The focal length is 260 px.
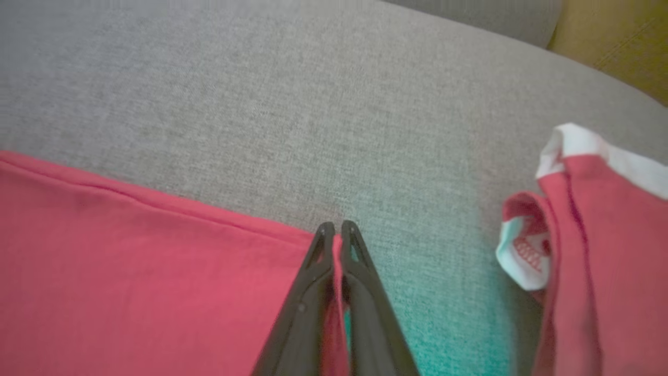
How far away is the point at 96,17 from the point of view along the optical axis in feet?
0.46

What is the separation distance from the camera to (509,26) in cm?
27.3

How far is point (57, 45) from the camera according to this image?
0.13 metres

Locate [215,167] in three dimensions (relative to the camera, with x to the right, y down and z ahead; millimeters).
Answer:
(-50, -17, 108)

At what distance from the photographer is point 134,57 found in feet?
0.41

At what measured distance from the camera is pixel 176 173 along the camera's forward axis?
10.5 cm

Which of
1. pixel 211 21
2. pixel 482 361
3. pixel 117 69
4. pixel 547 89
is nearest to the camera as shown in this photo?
pixel 482 361

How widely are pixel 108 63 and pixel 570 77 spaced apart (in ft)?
0.95

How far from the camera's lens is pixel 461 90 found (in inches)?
5.85

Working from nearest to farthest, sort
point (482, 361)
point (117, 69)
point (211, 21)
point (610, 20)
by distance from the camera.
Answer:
1. point (482, 361)
2. point (117, 69)
3. point (211, 21)
4. point (610, 20)

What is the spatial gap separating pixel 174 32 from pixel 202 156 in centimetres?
8.6

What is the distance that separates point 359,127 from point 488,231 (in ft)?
0.25

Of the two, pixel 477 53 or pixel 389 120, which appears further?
pixel 477 53

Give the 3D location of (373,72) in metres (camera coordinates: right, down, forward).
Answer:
(0.022, -0.076, 0.143)

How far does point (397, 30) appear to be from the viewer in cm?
16.2

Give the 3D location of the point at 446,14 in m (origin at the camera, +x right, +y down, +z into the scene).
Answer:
(0.121, -0.210, 0.270)

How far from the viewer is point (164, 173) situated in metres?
0.10

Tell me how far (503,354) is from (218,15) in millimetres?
223

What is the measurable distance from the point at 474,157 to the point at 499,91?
0.06m

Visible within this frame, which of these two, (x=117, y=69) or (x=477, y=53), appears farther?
(x=477, y=53)

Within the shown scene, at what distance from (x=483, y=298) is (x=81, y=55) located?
0.748 ft

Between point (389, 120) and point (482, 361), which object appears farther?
point (389, 120)

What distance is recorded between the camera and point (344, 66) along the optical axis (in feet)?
0.46
